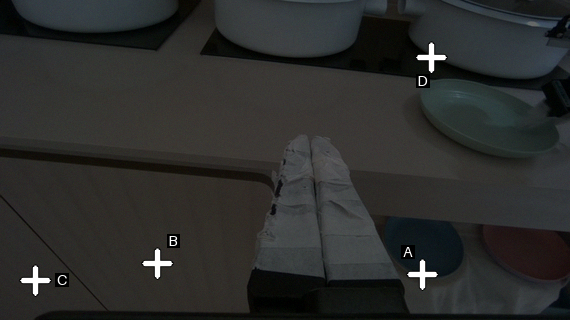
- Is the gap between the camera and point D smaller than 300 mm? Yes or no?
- No
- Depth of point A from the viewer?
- About 674 mm
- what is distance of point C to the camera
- About 596 mm
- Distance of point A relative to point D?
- About 489 mm
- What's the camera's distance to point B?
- About 528 mm
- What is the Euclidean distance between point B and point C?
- About 293 mm
